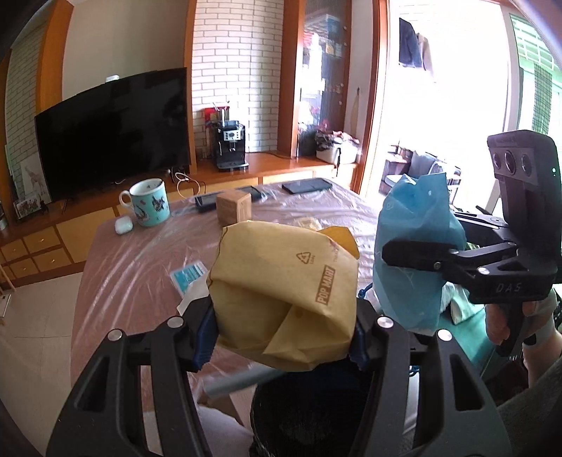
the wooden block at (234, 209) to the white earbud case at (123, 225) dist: 26.1 cm
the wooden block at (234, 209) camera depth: 41.3 cm
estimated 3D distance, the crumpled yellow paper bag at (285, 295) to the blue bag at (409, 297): 11.3 cm
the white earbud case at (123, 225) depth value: 38.9 cm
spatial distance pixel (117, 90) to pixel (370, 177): 219.4 cm
